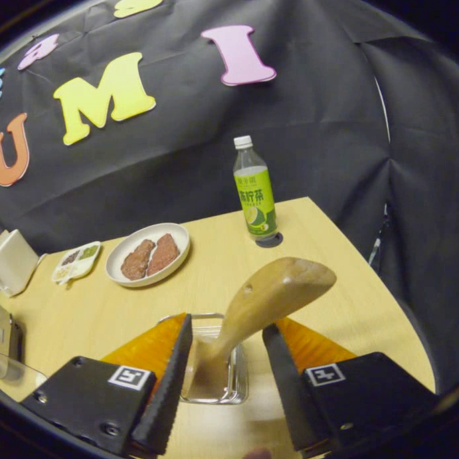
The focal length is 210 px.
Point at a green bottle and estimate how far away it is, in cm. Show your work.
Position in the image: (250, 166)
Edges: (238, 190), (270, 184)
Size in the image = sqrt((270 - 238)^2 + (190 - 184)^2) = 33 px
Real size: about 5.5 cm
Distance from the camera = focal length * real size / size in the image = 210 * 5.5 / 33 = 35.0 cm
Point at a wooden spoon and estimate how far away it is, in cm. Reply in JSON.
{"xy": [291, 282], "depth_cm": 7.8}
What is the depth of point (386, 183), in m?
0.59
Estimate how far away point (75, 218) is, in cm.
65.4
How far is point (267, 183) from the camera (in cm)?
34.1
